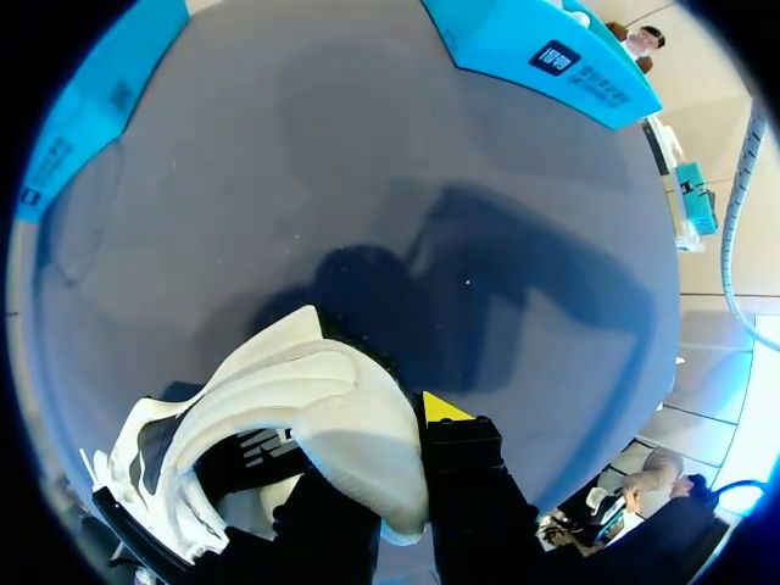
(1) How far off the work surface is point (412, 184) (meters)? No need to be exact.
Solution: 0.00m.
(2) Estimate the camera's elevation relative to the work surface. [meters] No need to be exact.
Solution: 0.19m.
